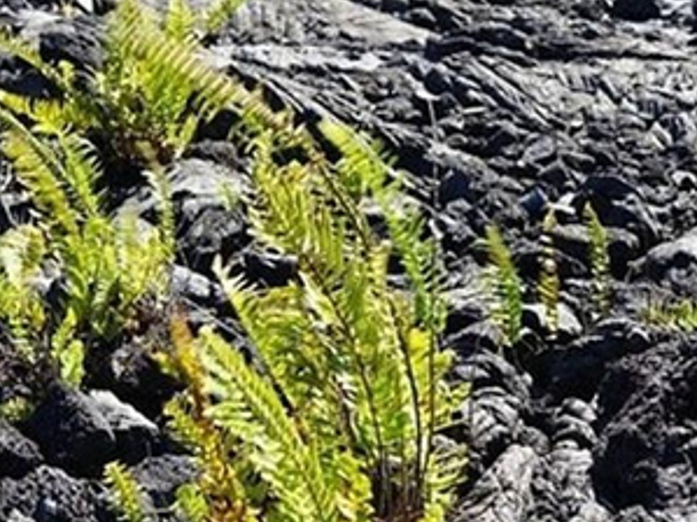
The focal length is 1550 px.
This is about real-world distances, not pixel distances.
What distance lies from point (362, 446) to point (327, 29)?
4.29 metres

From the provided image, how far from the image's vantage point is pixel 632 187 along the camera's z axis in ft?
15.6

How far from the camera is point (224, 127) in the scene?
16.5 feet

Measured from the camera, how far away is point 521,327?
3.58 meters

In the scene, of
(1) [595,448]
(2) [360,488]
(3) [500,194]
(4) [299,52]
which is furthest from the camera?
(4) [299,52]

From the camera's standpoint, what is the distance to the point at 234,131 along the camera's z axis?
477 cm

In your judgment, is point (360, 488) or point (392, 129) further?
point (392, 129)

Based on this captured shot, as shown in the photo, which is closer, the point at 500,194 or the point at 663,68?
the point at 500,194

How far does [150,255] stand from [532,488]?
101 cm

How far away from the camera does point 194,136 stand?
16.1 feet

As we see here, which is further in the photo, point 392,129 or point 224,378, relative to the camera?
point 392,129

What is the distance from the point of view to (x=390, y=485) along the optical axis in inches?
102

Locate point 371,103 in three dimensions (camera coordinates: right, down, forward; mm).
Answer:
(82, -556, 5484)

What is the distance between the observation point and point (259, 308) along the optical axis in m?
2.75

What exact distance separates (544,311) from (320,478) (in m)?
1.45

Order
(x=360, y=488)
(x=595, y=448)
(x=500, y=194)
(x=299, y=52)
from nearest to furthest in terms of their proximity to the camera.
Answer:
(x=360, y=488), (x=595, y=448), (x=500, y=194), (x=299, y=52)

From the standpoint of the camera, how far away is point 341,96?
17.7 ft

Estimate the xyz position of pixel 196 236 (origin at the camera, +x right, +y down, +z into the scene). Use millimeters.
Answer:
(-397, -63, 4054)

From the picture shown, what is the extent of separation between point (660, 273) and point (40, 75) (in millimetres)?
2278

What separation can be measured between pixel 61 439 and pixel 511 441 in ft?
2.85

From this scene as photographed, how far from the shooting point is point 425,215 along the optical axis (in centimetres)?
447

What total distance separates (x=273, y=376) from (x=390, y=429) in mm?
247

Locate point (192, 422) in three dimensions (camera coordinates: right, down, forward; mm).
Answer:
(-233, 241, 2321)
